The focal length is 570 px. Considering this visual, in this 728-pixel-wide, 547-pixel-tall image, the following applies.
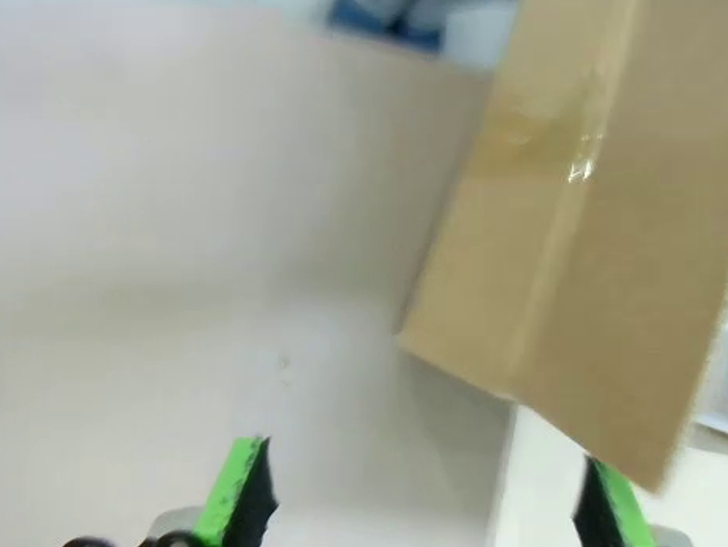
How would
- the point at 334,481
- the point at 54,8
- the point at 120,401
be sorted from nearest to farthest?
1. the point at 54,8
2. the point at 120,401
3. the point at 334,481

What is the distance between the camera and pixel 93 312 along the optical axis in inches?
10.26

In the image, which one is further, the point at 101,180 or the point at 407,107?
the point at 407,107

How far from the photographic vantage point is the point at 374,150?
0.299m

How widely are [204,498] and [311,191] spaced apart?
179mm

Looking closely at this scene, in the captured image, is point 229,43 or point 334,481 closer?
point 229,43

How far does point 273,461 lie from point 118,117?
20.0 cm

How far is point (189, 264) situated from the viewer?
27.5 centimetres

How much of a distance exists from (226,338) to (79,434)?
95 mm

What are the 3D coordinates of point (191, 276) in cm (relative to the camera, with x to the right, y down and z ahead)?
(-8.6, 0.1, 27.6)

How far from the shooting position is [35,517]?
0.260 metres

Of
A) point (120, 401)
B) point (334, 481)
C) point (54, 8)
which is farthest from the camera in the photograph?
point (334, 481)

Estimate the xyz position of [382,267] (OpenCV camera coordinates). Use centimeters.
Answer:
(1.0, -0.4, 31.2)

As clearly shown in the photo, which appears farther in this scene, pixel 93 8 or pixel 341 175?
pixel 341 175

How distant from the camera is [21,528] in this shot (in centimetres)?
25.7

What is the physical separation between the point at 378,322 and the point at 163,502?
0.519ft

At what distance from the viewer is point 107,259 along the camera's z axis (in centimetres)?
26.0

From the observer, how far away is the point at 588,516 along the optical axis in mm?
123

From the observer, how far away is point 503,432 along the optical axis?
0.363m

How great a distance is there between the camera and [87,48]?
23.8cm

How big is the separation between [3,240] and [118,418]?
4.26 inches

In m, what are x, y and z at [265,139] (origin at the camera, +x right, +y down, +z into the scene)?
(-0.049, -0.067, 0.278)
